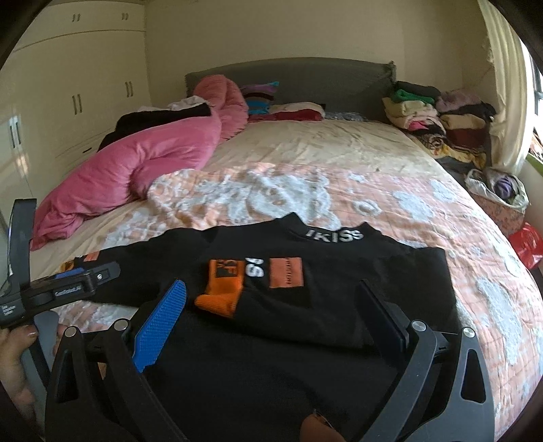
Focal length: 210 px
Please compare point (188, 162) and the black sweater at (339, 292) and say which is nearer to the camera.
the black sweater at (339, 292)
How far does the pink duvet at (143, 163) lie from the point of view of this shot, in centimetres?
54.4 centimetres
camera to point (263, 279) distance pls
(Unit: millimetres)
261 millimetres
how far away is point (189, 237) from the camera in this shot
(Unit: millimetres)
323 millimetres
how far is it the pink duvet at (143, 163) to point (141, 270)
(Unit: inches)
16.6 inches
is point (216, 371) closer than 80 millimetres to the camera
no
